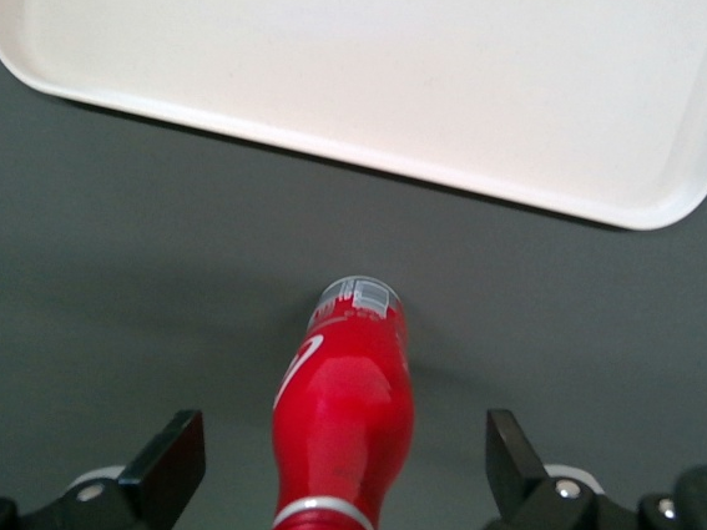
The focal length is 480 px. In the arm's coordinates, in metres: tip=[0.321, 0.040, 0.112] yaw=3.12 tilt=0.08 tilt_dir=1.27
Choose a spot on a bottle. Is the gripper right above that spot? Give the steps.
Bottle: pixel (342, 410)
Spot straight below the gripper: (339, 418)
Offset right in the picture ≈ 0.001 m
Offset up in the picture ≈ 0.002 m
Picture right, in the arm's axes = (cos(yaw), sin(yaw)) = (cos(3.12), sin(3.12)) = (-1.000, 0.022)
Picture up, in the arm's axes = (-sin(yaw), cos(yaw)) = (-0.022, -1.000)
Move = offset right × picture right + offset up × picture up = 0.001 × (-1.000, 0.022) + 0.002 × (-0.022, -1.000) = (-0.001, -0.002) m
New position = tip + move = (0.321, 0.040) + (-0.001, -0.002) = (0.320, 0.038) m
Distance to move = √((-0.001)² + (-0.002)²) = 0.002 m
Lined up (within 0.02 m)? 0.002 < 0.02, so yes
